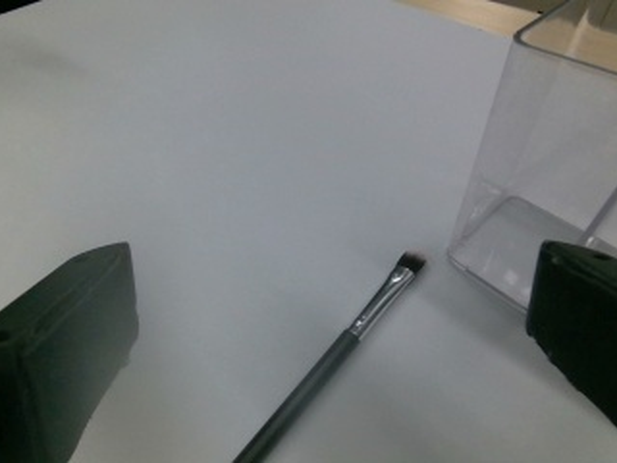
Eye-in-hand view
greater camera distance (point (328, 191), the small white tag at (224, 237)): not in frame
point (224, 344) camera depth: 6.7in
